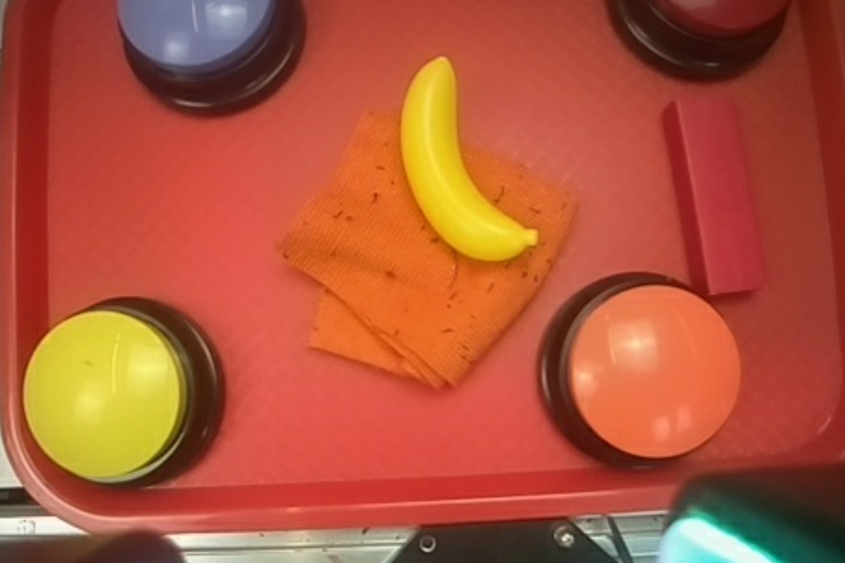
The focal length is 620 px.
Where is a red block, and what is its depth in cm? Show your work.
Position in the image: (711, 196)
Edge pixels: (696, 98), (732, 292)
Size in the image = √((732 - 696)² + (292 - 98)²) = 197 px
True size ≈ 8.9 cm
Depth = focal length × true size / size in the image = 620 × 8.9 / 197 = 28.0 cm
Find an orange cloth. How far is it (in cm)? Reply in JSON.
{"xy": [426, 260], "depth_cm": 26.5}
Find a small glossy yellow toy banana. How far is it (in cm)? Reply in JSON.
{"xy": [452, 163], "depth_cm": 25.6}
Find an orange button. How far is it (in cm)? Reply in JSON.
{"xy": [653, 371], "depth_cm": 24.4}
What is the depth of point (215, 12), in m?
0.259
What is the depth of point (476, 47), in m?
0.287
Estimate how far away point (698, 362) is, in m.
0.245
